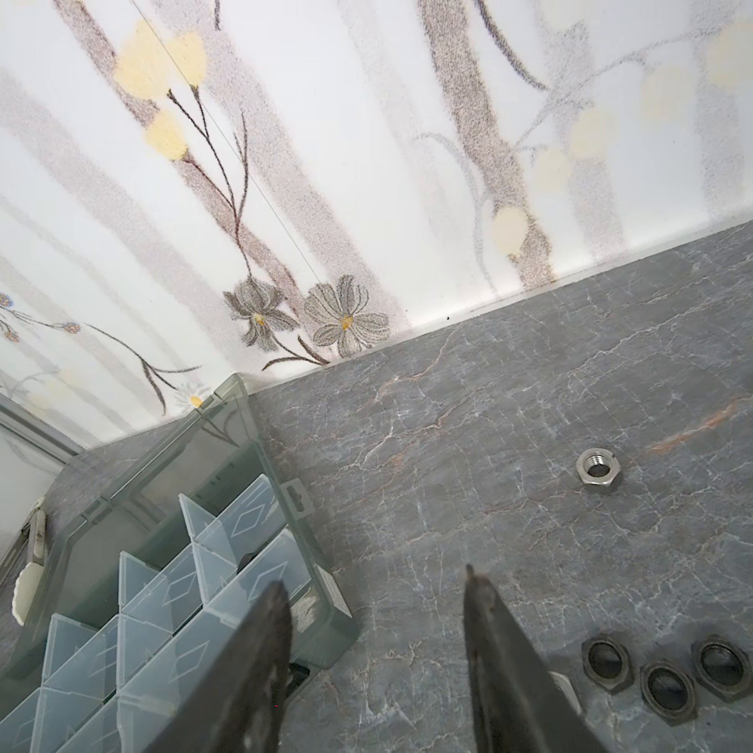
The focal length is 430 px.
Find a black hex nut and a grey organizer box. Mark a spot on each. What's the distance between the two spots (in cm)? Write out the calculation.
Black hex nut: at (720, 660), depth ~ 19.0 cm
Grey organizer box: at (122, 665), depth ~ 29.9 cm
Difference in the image plane ~ 34.1 cm
Depth difference = 29.9 - 19.0 = 10.9 cm
Distance = sqrt(difference in the image plane**2 + depth difference**2) = sqrt(34.1**2 + 10.9**2) = 35.8 cm
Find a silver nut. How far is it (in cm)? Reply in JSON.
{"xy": [599, 469], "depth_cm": 27.6}
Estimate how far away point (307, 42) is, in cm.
34.0
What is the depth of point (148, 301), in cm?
53.2
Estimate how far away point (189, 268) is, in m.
0.493
